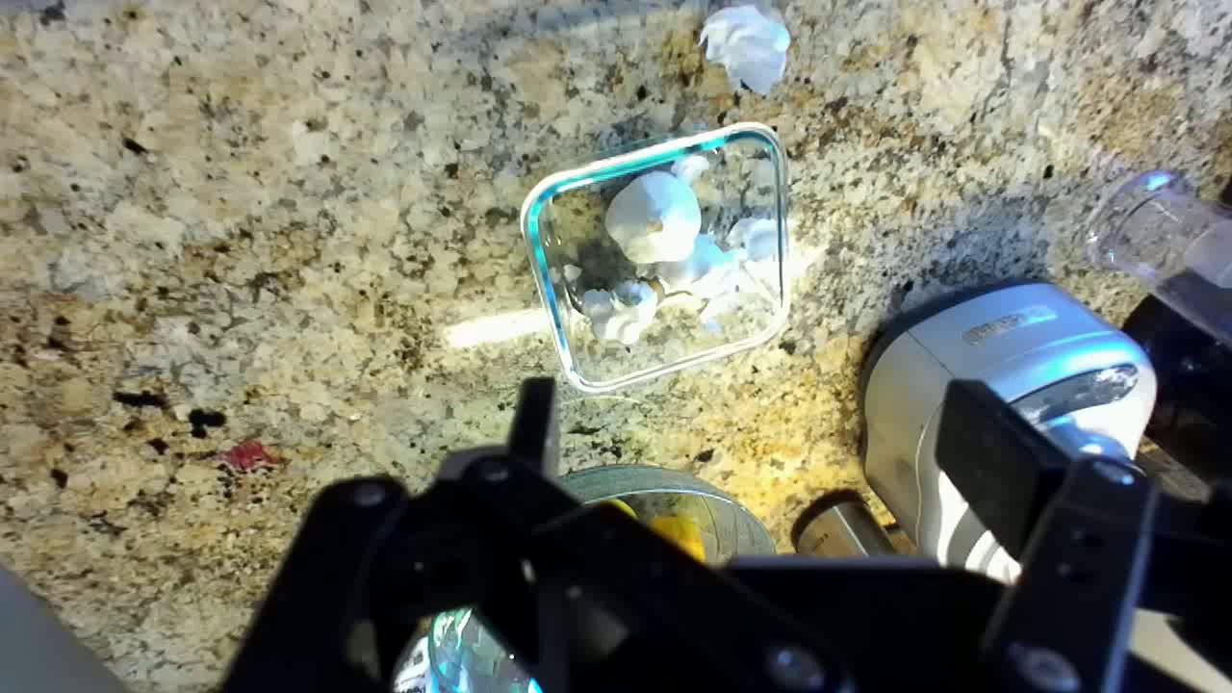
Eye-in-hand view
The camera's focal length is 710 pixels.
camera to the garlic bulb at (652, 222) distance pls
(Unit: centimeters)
44.2 centimeters.
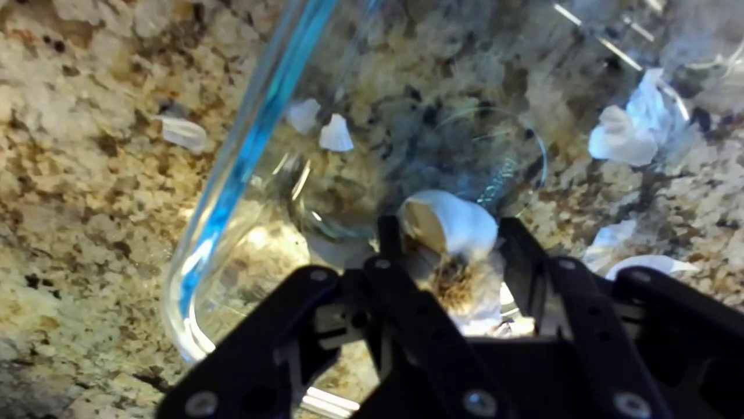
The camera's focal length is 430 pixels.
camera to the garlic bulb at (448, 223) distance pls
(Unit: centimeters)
14.5 centimeters.
